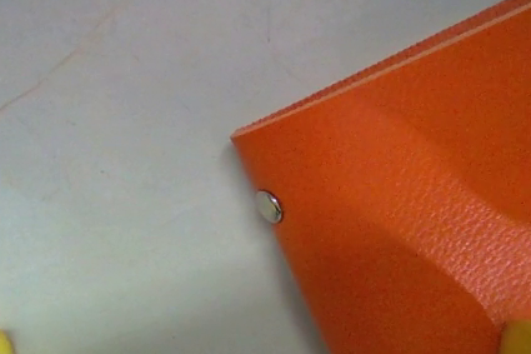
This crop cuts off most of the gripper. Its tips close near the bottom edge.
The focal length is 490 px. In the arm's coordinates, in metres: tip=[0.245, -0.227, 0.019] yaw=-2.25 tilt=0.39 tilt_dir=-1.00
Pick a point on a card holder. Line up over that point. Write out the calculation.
Card holder: pixel (466, 192)
Where the gripper would land: (247, 339)
Gap right in the image: about 0.036 m
Gap up in the image: about 0.030 m
Image right, in the arm's axes = (cos(yaw), sin(yaw)) = (cos(-2.25), sin(-2.25)) = (-0.628, -0.778)
Image up, in the arm's axes = (-sin(yaw), cos(yaw)) = (0.778, -0.628)
Move = gap right * image right + gap up * image up = 0.036 * (-0.628, -0.778) + 0.030 * (0.778, -0.628) = (0.001, -0.047) m
Target = tip + move = (0.245, -0.227) + (0.001, -0.047) = (0.246, -0.274) m
Length of the move = sqrt(0.001^2 + (-0.047)^2) = 0.047 m
Already lined up (within 0.02 m)? 0.047 >= 0.02, so no
